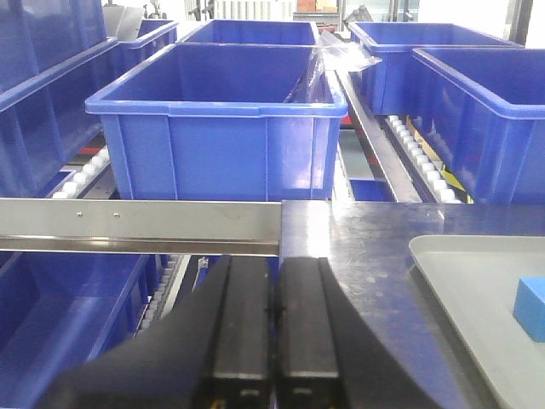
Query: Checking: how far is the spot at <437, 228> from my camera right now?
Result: 0.490 m
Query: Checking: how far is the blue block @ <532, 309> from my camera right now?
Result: 0.314 m
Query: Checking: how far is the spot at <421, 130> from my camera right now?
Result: 0.888 m
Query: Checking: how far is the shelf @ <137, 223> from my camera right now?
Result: 0.620 m
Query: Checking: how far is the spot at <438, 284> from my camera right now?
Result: 0.385 m
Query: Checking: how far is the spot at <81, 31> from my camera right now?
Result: 0.810 m
